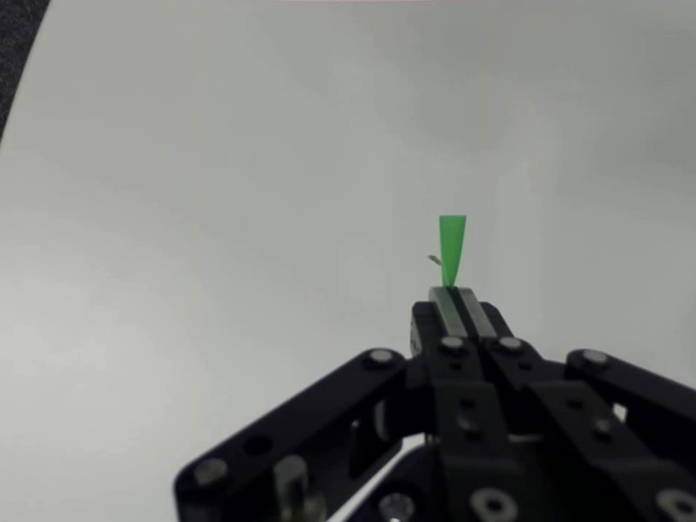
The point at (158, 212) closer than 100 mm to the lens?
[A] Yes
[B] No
[B] No
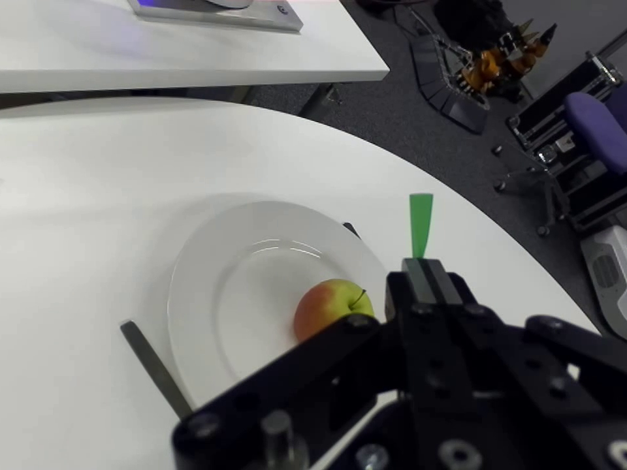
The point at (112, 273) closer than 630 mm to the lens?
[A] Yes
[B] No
[A] Yes
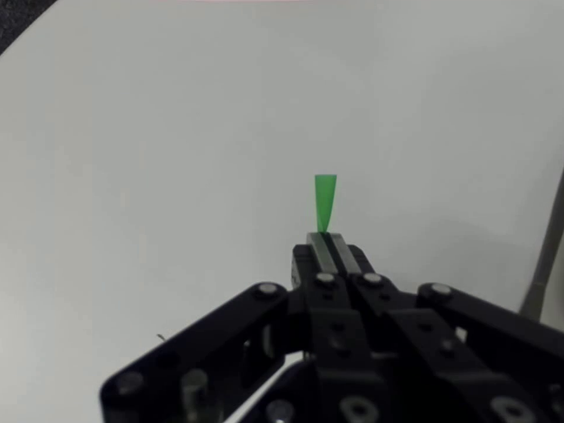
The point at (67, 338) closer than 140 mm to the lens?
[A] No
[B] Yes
[A] No
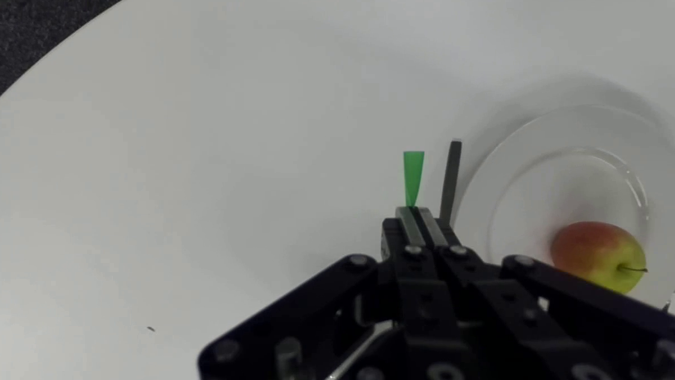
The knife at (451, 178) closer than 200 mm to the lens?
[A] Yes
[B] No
[B] No
